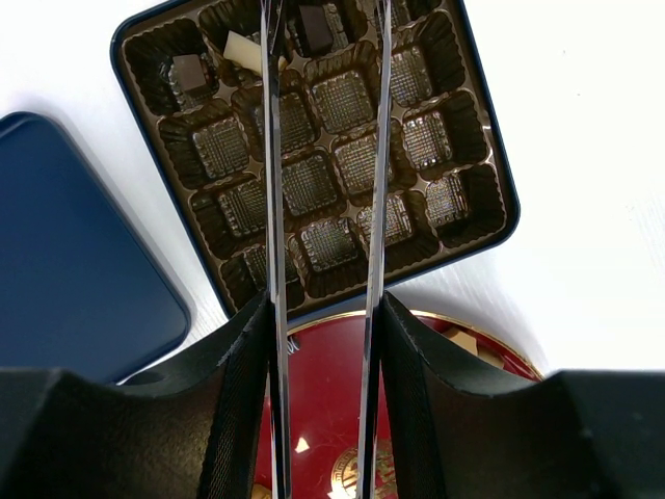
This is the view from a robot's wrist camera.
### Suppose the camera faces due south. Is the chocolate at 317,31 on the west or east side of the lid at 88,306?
west

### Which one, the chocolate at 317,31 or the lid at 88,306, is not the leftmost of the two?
the chocolate

